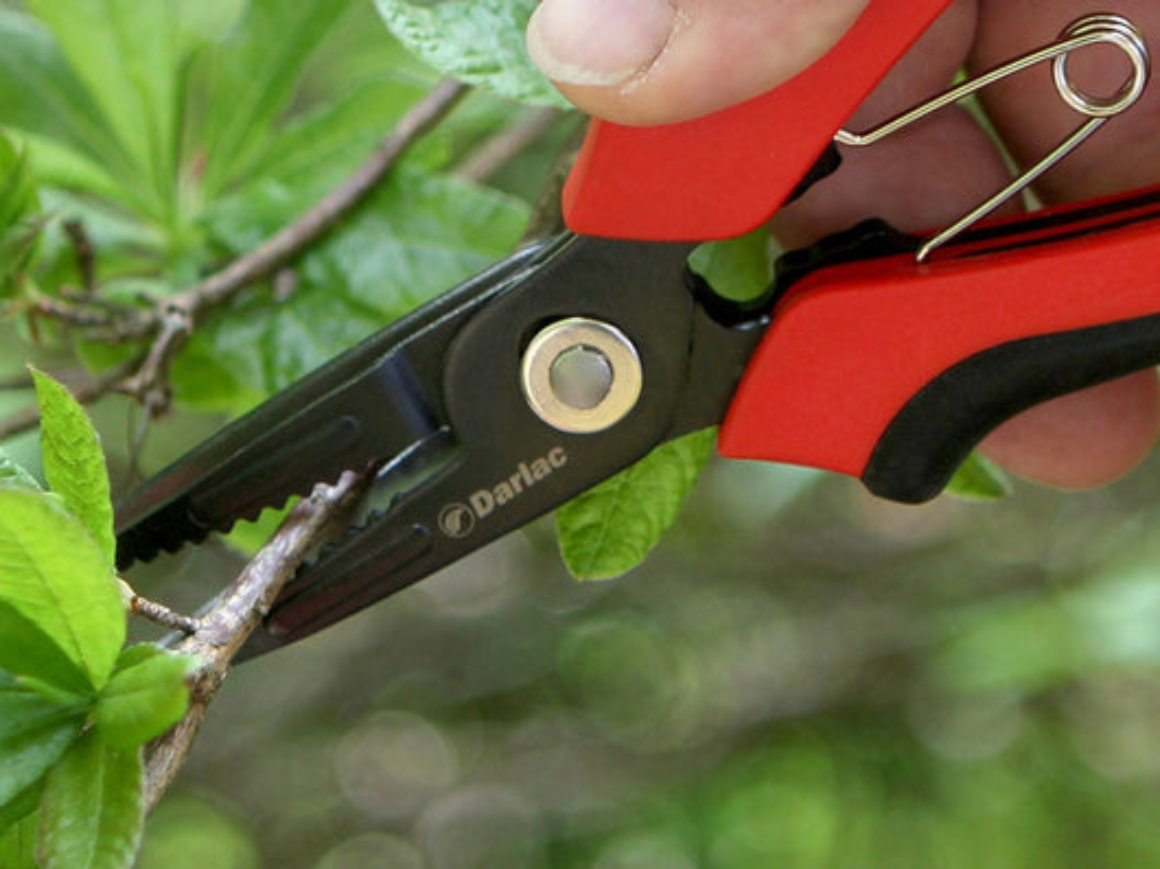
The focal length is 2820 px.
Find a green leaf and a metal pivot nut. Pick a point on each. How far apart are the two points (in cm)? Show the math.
Green leaf: pixel (366, 276), depth ≈ 31.2 cm
Metal pivot nut: pixel (581, 375), depth ≈ 28.9 cm
Offset across the image ≈ 2.7 cm
Depth offset = 31.2 − 28.9 = 2.3 cm
Distance = √(offset across the image² + depth offset²) = √(2.7² + 2.3²) = 3.5 cm
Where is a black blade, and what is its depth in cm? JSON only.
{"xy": [454, 425], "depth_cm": 29.0}
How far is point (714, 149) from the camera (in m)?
0.278
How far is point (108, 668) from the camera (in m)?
0.244
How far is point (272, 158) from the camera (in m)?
0.340
